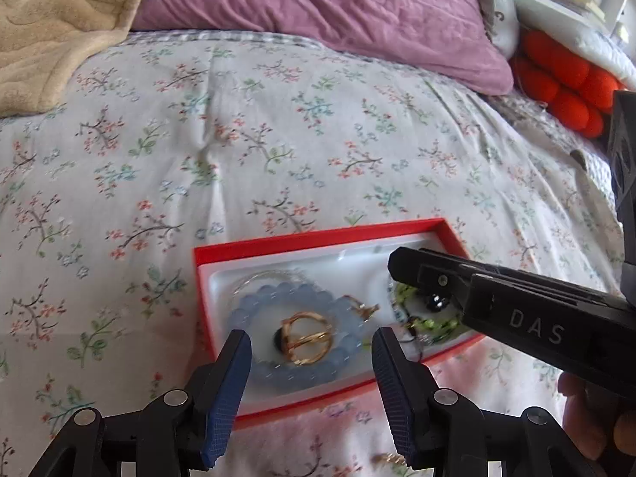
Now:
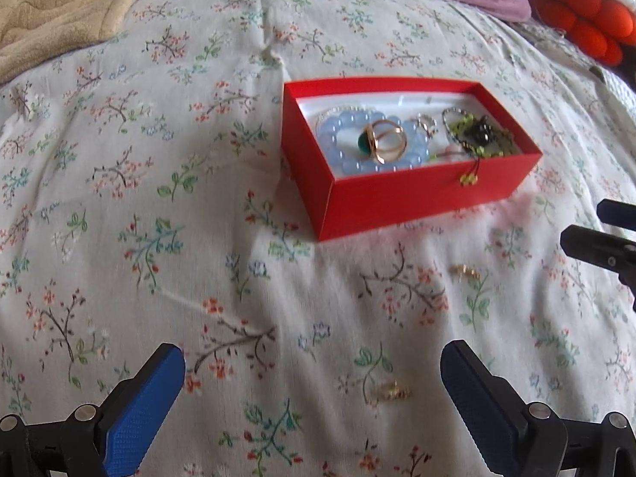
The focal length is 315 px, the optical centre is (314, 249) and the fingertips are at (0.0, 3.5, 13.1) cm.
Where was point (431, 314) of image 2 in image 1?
out of view
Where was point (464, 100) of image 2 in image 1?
[422, 242]
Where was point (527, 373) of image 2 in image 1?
out of view
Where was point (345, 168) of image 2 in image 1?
[253, 378]
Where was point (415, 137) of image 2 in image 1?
[347, 322]
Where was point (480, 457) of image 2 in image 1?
out of view
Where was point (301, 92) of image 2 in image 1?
[212, 257]
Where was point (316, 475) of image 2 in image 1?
out of view
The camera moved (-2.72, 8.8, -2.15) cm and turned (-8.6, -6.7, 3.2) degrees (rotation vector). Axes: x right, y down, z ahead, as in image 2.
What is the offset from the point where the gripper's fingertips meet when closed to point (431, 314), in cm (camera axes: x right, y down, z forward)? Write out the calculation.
Match in image 1: out of view, so can't triangulate
Estimated depth ≈ 17.5 cm
Right of the camera ≈ 7.0 cm
Down from the camera ≈ 3.9 cm
From the fingertips = (right, down, depth) − fingertips = (7.0, 3.9, 17.5) − (0.0, 3.5, 13.1) = (7.0, 0.4, 4.4) cm
Between the fingers? no
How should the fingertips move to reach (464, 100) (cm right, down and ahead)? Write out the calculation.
Match in image 1: (422, 242)
Lens distortion: too large to triangulate
Estimated depth ≈ 23.0 cm
Right of the camera ≈ 13.1 cm
Down from the camera ≈ -13.0 cm
From the fingertips = (right, down, depth) − fingertips = (13.1, -13.0, 23.0) − (0.0, 3.5, 13.1) = (13.1, -16.5, 9.9) cm
Between the fingers? no
